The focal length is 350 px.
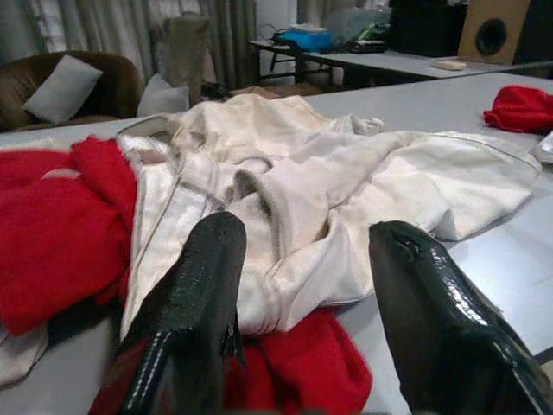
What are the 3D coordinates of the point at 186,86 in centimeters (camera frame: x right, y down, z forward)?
(-32.4, -42.9, 121.8)

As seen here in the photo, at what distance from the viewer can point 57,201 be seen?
8.00 inches

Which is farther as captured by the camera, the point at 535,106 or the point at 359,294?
the point at 535,106

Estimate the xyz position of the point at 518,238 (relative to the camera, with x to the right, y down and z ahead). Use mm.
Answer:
(200, 24, 290)

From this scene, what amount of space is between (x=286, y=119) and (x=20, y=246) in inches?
15.41

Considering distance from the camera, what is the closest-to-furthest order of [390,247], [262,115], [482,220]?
[390,247], [482,220], [262,115]

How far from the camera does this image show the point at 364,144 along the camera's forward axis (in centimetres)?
38.4

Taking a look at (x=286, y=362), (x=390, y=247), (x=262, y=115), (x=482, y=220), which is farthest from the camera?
(x=262, y=115)

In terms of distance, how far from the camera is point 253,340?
163mm

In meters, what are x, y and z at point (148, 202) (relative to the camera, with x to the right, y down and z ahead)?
(-0.080, -0.004, 0.214)

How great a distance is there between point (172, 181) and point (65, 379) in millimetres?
129

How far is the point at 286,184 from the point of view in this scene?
0.811 feet

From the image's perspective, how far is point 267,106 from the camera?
0.529 metres

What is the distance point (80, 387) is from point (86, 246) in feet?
0.230

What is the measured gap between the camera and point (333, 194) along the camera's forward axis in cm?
27.3

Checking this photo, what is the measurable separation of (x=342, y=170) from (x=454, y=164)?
0.481 feet

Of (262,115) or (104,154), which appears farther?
(262,115)

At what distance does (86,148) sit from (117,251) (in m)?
0.123

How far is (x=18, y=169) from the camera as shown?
23.9 centimetres

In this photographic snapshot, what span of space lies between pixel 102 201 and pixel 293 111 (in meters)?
0.416

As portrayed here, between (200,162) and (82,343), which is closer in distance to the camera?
(82,343)

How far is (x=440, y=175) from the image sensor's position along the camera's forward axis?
35.4cm

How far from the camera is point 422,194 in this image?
0.979ft
